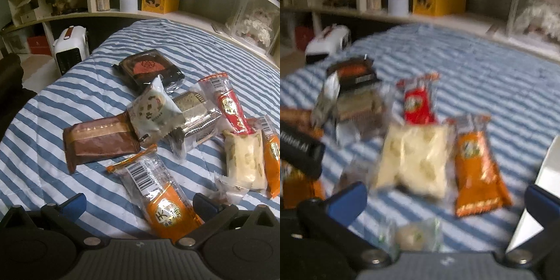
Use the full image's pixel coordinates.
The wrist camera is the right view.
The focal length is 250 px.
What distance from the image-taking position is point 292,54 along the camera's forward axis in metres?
1.17

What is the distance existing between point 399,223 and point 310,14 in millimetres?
1255

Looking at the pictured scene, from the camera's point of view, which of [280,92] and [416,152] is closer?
[416,152]

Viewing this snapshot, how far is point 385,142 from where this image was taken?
0.830 feet

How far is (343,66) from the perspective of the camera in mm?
362

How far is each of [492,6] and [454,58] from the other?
46.1 centimetres

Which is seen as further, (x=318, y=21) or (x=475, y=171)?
(x=318, y=21)

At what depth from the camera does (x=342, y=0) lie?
0.85 metres

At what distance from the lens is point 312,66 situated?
41.3 cm

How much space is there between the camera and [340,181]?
22.6 cm

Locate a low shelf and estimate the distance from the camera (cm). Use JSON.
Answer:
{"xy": [480, 20], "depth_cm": 65.2}

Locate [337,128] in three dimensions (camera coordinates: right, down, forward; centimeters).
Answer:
(-9.6, -1.3, 27.5)

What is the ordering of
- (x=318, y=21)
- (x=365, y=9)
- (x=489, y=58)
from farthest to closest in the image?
(x=318, y=21), (x=365, y=9), (x=489, y=58)

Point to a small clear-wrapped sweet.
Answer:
(410, 235)

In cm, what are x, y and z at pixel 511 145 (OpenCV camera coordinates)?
(11.2, 0.8, 28.9)

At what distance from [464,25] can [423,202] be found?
526mm

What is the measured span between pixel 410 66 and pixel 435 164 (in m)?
0.22

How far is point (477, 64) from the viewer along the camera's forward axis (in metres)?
0.42

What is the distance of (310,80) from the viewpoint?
14.71 inches
